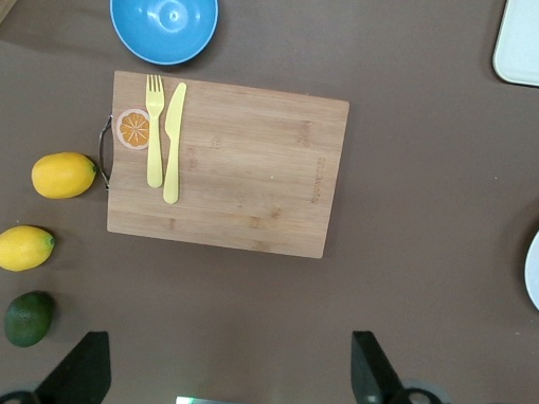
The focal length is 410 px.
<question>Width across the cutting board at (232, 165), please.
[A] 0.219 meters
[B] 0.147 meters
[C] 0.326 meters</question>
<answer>[C]</answer>
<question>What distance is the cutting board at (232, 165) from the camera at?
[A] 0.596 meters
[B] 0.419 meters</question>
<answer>[A]</answer>
